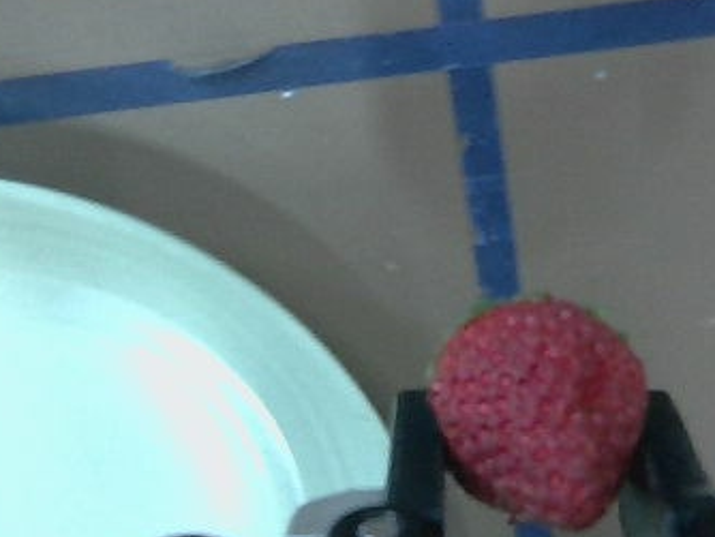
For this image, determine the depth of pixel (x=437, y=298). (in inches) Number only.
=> 8.5
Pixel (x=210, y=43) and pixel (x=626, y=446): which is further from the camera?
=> pixel (x=210, y=43)
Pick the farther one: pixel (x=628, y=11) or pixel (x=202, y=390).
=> pixel (x=202, y=390)
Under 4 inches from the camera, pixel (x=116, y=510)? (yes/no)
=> No.
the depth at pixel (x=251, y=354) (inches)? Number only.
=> 8.6
